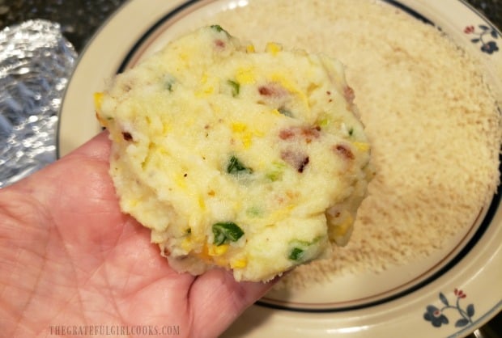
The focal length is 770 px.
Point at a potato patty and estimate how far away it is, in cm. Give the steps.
Location: (236, 154)
Endpoints: (97, 93), (357, 207)
Span in pixels = √((357 − 97)² + (207 − 93)²) = 284 px
Physical span ≈ 9.6 cm
Depth = focal length × physical span / span in pixels = 770 × 9.6 / 284 = 26.0 cm
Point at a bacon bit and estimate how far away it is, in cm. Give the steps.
Location: (300, 133)
Endpoints: (278, 134), (319, 133)
Span in pixels = √((319 − 278)² + (134 − 133)²) = 41 px
Physical span ≈ 1.4 cm
Depth = focal length × physical span / span in pixels = 770 × 1.4 / 41 = 26.3 cm
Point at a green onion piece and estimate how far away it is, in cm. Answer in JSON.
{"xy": [226, 232], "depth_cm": 24.9}
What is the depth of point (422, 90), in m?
0.371
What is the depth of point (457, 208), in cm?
34.3
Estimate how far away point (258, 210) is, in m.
0.253
